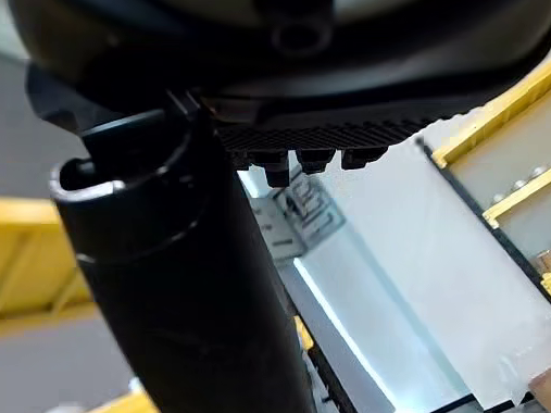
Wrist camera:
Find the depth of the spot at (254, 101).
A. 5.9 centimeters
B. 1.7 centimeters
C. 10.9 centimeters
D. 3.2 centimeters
A
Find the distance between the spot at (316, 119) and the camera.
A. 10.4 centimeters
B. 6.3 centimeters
B
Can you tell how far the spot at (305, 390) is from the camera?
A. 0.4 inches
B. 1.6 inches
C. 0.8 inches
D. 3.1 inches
D
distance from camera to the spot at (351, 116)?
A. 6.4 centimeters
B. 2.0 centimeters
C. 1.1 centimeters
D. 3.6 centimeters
A
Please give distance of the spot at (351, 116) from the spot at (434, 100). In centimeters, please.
1.4 centimeters
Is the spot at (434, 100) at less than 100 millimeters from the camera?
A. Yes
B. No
A
